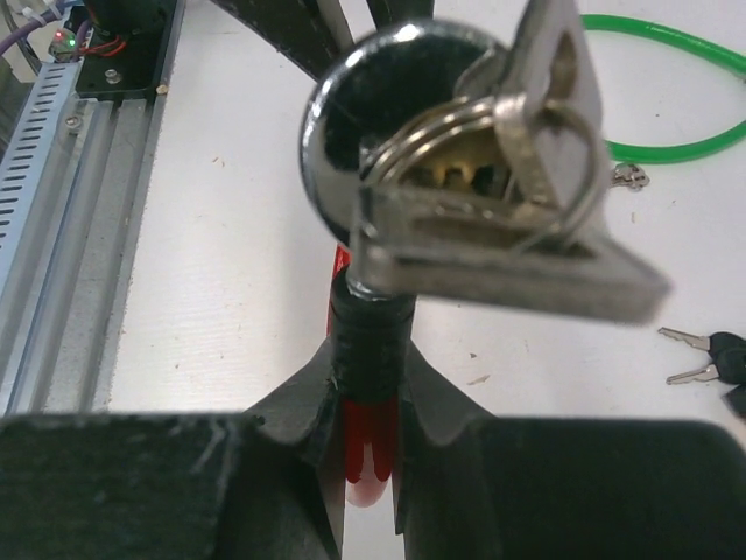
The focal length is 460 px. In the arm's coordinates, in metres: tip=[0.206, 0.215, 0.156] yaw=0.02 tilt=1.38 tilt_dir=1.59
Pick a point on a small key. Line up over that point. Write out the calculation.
Small key: pixel (726, 347)
Going straight down, the gripper lands at: (370, 336)
Offset right in the image ≈ 0.228 m
Offset up in the image ≈ 0.045 m, ignoring height (the point only appears below the landing spot because of the viewpoint)
Image right, in the arm's axes = (cos(yaw), sin(yaw)) = (cos(0.02), sin(0.02)) = (1.000, 0.020)
Image up, in the arm's axes = (-sin(yaw), cos(yaw)) = (-0.020, 1.000)
Move = offset right × image right + offset up × image up = 0.228 × (1.000, 0.020) + 0.045 × (-0.020, 1.000) = (0.227, 0.050) m
Target = tip + move = (0.206, 0.215) + (0.227, 0.050) = (0.433, 0.265) m
Distance to move = √(0.227² + 0.050²) = 0.232 m
Lined up before the move (within 0.02 m)? 0.232 ≥ 0.02, so no
